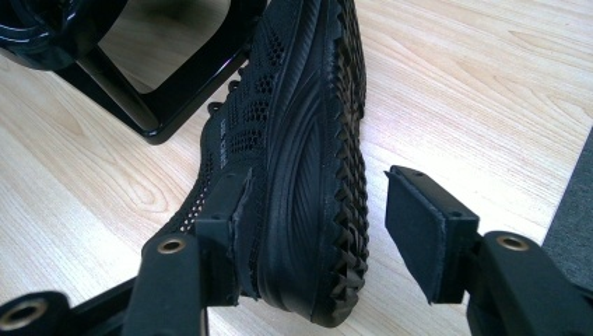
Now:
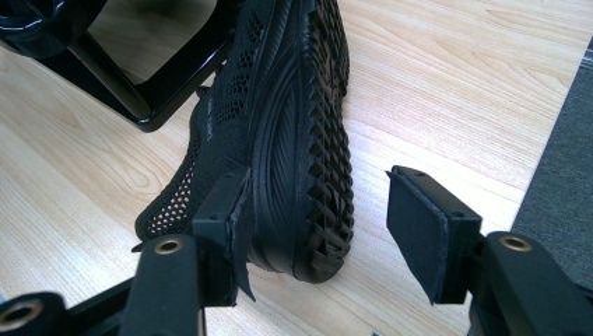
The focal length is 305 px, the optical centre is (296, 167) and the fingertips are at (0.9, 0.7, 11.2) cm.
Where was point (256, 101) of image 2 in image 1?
[276, 133]
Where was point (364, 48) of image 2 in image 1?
[381, 65]
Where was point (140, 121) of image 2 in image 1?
[147, 133]
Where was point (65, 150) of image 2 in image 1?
[67, 159]
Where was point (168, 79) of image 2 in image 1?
[177, 89]
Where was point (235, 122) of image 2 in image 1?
[253, 154]
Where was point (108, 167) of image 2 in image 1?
[112, 180]
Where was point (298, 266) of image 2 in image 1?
[317, 313]
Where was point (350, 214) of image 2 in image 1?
[365, 248]
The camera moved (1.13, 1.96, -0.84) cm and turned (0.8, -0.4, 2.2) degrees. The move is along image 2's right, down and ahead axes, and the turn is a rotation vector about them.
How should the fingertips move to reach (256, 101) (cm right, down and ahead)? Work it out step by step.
Match in image 1: (276, 133)
Lens distortion: small
Corrected for the turn = (276, 133) rotated by (-0.8, 0.4, -2.2) degrees = (277, 138)
Disparity in y = 138 - 101 = 37 px
Pixels from centre = 138 - 167 = -29 px
Depth = (focal length * move down - pixels from centre * move ahead) / disparity = (305 * 1.96 - (-29) * (-0.84)) / 37 = (597.8 - 24.36) / 37 = 573.44 / 37 = 15.5 cm
Right of the camera = (x - centre x) * depth / focal length = (256 - 296) * 15.5 / 305 = -2.0 cm
Down from the camera = (y - centre y) * depth / focal length = (101 - 167) * 15.5 / 305 = -3.4 cm
Offset = (right, down, depth) - fingertips = (-2.0, -3.4, 15.5) - (0.9, 0.7, 11.2) = (-2.9, -4.1, 4.3) cm
Between the fingers? no
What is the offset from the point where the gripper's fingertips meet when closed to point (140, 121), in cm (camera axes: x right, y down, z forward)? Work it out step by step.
Match in image 1: (147, 133)
Lens distortion: small
Corrected for the turn = (147, 133) rotated by (-0.8, 0.4, -2.2) degrees = (149, 143)
Disparity in y = 143 - 121 = 22 px
Pixels from centre = 143 - 167 = -24 px
Depth = (focal length * move down - pixels from centre * move ahead) / disparity = (305 * 1.96 - (-24) * (-0.84)) / 22 = (597.8 - 20.16) / 22 = 577.64 / 22 = 26.3 cm
Right of the camera = (x - centre x) * depth / focal length = (140 - 296) * 26.3 / 305 = -13.5 cm
Down from the camera = (y - centre y) * depth / focal length = (121 - 167) * 26.3 / 305 = -4.0 cm
Offset = (right, down, depth) - fingertips = (-13.5, -4.0, 26.3) - (0.9, 0.7, 11.2) = (-14.4, -4.7, 15.1) cm
Between the fingers? no
